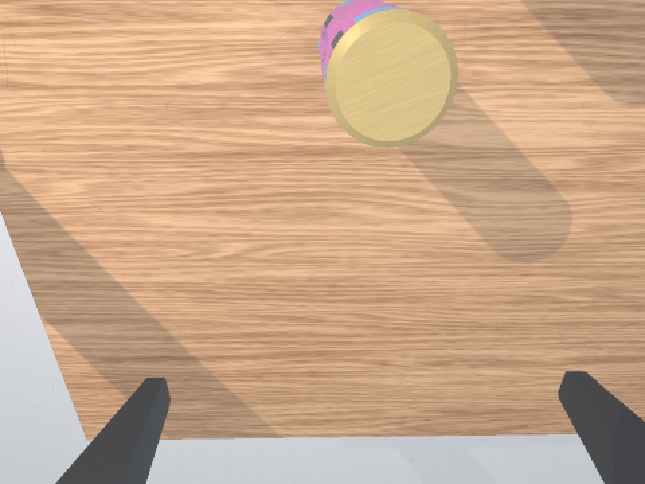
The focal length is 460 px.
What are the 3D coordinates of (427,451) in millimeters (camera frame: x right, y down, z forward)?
(388, 770, 1689)

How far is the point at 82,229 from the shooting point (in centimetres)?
35.7

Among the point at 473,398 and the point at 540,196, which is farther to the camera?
the point at 473,398

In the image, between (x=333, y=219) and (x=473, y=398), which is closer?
(x=333, y=219)

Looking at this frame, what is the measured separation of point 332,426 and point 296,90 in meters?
0.342

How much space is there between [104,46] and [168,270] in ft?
0.567

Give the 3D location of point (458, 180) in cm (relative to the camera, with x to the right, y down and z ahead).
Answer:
(10.3, -4.6, 34.5)

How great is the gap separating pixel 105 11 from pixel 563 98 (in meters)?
0.306

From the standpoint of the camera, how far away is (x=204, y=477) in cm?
173.6

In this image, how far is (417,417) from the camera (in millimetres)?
475

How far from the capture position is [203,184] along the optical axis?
0.341 metres

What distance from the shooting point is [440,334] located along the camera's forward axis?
16.53 inches

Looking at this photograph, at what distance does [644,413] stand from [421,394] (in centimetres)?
24.0

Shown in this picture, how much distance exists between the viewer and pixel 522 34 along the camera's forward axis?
0.971 ft

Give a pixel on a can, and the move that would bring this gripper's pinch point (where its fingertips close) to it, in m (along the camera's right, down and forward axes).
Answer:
(386, 71), offset (0.016, -0.096, 0.081)

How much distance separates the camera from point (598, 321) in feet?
1.370

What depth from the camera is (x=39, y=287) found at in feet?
1.256
